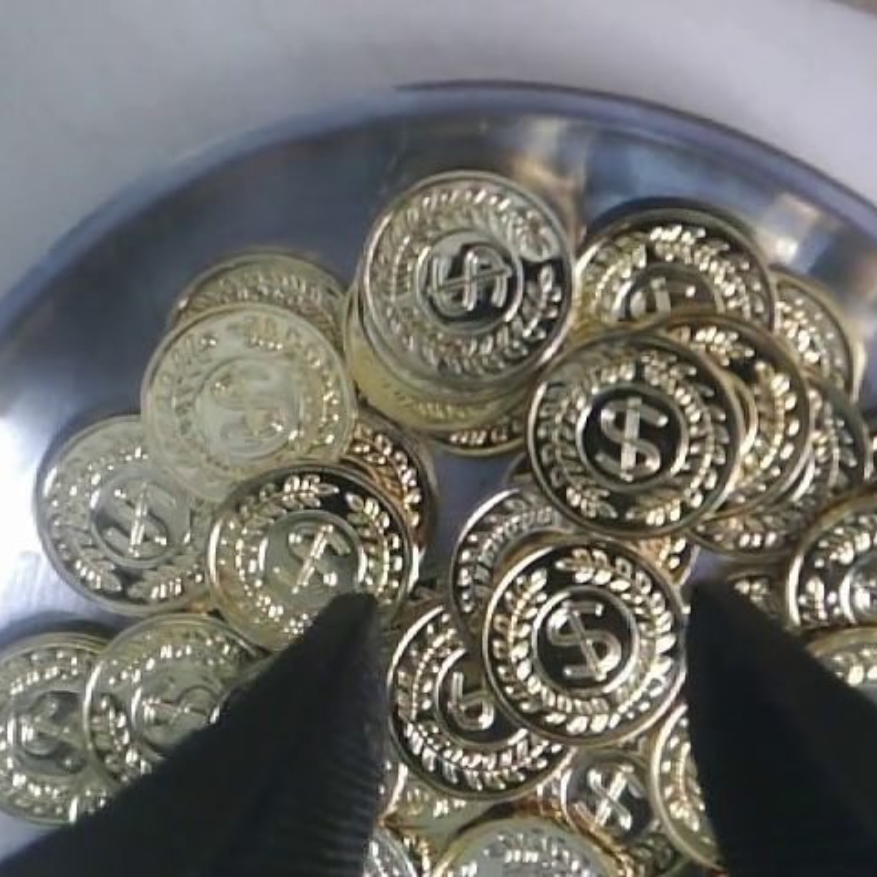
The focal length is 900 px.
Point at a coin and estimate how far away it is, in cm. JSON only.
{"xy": [123, 530], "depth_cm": 15.6}
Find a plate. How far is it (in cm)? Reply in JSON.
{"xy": [57, 357], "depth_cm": 15.3}
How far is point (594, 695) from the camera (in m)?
0.151
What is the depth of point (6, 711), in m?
0.157
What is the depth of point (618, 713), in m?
0.151
